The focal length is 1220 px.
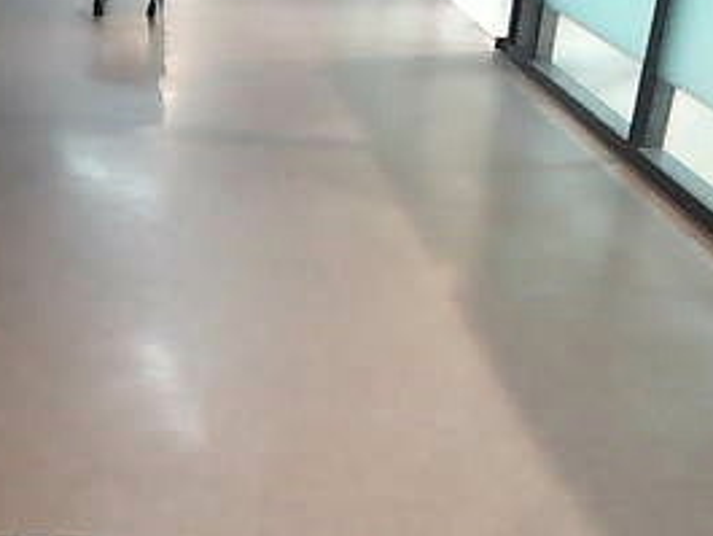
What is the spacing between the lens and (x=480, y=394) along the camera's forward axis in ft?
7.316

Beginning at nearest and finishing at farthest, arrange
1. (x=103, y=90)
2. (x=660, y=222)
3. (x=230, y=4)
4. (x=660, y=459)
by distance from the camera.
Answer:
(x=660, y=459)
(x=660, y=222)
(x=103, y=90)
(x=230, y=4)

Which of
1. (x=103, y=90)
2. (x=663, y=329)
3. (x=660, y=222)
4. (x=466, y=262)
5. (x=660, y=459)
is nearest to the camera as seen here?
(x=660, y=459)

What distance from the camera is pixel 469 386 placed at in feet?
7.417

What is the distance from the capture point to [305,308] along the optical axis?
8.286 feet

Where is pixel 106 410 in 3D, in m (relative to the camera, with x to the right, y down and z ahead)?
(-0.426, 0.242, 2.044)

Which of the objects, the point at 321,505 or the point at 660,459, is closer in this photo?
the point at 321,505

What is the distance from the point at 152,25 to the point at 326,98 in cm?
116.2

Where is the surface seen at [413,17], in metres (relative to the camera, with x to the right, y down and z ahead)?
(0.223, -1.033, 5.292)

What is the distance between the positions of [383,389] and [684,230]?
124.3 centimetres

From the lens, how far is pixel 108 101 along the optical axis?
3873 millimetres

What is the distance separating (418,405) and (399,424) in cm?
8.3

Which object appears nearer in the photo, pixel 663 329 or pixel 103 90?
pixel 663 329

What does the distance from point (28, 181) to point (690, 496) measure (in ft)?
6.119

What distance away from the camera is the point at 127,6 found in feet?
16.811

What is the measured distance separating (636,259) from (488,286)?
1.369 feet

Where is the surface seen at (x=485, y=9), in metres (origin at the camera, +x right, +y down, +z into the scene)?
(0.514, -1.047, 5.253)

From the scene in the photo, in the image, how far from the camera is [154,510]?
1.782 m

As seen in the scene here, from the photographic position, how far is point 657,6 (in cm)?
347.3

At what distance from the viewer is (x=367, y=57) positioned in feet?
15.369

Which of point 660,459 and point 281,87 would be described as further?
point 281,87

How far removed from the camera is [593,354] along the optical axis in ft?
7.988

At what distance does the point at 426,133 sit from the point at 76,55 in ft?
4.598
